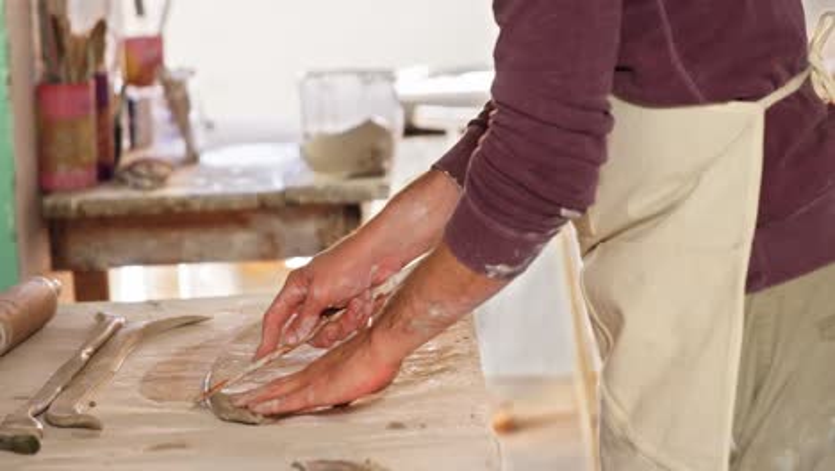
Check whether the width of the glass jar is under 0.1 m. No
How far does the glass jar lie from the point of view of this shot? Maybe 2.56 m.
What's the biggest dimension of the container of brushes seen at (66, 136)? Probably 0.13 m.
